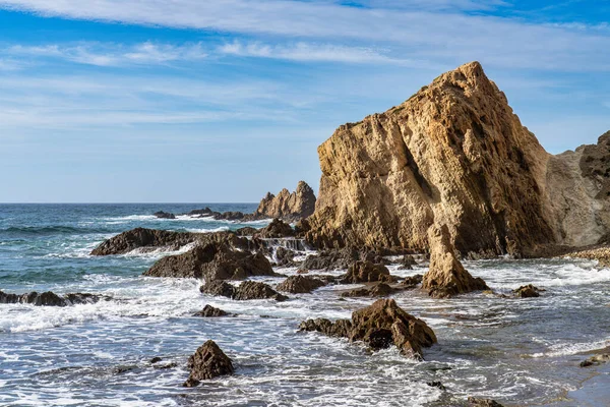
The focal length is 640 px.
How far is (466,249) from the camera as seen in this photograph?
34.3 meters

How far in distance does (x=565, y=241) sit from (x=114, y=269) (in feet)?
81.1

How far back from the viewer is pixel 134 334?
1698 cm

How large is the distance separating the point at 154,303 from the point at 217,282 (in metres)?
3.16

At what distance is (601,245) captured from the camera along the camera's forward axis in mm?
33969

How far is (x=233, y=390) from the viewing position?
1168 centimetres

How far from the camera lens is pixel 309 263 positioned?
3303 cm

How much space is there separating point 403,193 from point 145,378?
85.4 ft

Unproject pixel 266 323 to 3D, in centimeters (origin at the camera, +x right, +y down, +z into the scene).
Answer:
(-109, 341, 1839)

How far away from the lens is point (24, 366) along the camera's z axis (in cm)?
1377

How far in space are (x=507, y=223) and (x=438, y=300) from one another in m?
14.2

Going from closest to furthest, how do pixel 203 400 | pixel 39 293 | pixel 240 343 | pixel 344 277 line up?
pixel 203 400 → pixel 240 343 → pixel 39 293 → pixel 344 277

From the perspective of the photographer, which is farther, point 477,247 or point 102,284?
point 477,247

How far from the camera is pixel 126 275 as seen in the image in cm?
3141

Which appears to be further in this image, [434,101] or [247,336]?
[434,101]

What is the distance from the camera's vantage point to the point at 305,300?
74.0 feet

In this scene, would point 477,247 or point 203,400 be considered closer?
point 203,400

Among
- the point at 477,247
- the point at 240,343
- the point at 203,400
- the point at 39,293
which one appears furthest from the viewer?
the point at 477,247

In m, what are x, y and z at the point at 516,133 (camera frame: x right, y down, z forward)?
(12.78, -4.20, 38.88)

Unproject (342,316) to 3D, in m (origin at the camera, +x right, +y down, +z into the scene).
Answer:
(1.09, 3.32, 18.91)

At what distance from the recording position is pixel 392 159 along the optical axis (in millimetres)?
37719

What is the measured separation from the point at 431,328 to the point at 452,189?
19064mm

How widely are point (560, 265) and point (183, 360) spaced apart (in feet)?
73.1
